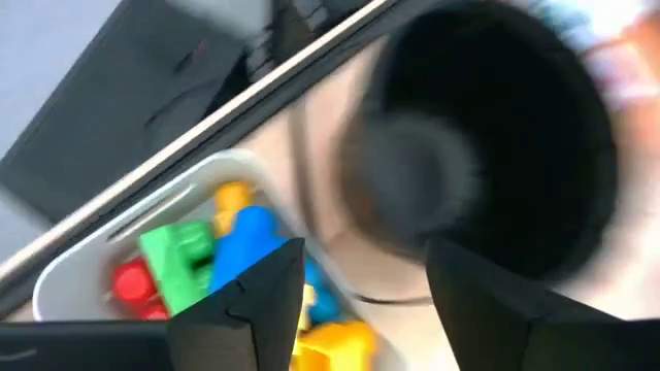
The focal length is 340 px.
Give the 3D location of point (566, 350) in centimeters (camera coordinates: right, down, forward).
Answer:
(3.5, 2.4, 4.9)

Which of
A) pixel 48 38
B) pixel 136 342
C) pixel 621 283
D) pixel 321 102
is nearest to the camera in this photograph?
pixel 136 342

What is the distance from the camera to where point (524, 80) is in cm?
23.9

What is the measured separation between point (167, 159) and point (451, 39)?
21.5 cm

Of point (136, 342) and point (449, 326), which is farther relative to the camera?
point (449, 326)

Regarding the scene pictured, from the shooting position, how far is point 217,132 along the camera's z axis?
26.2 cm

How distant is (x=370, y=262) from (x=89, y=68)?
54.9 cm

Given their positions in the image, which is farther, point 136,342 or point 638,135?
point 638,135

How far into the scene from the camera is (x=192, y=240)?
21.0 cm

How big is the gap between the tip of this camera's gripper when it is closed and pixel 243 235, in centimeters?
11.7

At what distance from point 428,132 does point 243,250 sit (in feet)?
0.628

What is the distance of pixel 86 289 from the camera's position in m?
0.192

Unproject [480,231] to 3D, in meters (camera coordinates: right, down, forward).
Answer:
(0.125, 0.036, 0.282)

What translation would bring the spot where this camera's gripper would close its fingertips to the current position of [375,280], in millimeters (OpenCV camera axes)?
(26, 58, 172)

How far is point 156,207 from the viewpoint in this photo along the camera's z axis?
20.4cm

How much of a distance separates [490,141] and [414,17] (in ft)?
0.511

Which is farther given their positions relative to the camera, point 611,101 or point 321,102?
point 321,102

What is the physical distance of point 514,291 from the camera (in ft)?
0.220

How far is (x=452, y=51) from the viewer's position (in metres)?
0.228

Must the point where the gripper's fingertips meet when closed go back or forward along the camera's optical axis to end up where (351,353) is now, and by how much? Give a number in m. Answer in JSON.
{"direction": "forward", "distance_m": 0.100}

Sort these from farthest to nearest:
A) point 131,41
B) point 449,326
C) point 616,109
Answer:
point 131,41 > point 616,109 > point 449,326

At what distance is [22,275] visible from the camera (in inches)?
8.49

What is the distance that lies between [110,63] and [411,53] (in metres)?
0.529

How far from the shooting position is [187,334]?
0.040 meters

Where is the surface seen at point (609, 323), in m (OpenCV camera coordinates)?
(0.036, 0.017, 0.043)

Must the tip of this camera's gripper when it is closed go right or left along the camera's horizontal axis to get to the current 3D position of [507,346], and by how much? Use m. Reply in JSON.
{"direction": "right", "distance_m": 0.023}

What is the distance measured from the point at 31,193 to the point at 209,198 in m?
0.455
